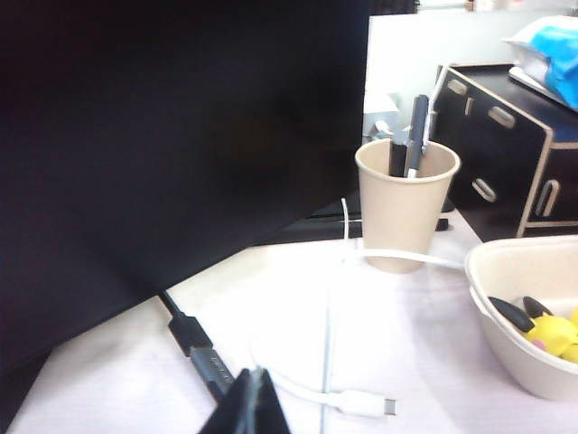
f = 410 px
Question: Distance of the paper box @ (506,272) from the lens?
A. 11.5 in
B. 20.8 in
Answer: A

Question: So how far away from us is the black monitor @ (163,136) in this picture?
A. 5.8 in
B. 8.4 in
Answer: B

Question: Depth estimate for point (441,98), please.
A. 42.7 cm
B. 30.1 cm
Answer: A

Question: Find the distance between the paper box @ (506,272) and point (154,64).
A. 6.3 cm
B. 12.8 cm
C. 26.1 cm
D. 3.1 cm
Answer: C

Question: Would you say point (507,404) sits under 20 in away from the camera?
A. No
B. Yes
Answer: B

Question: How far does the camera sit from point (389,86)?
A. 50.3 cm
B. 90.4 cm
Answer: A

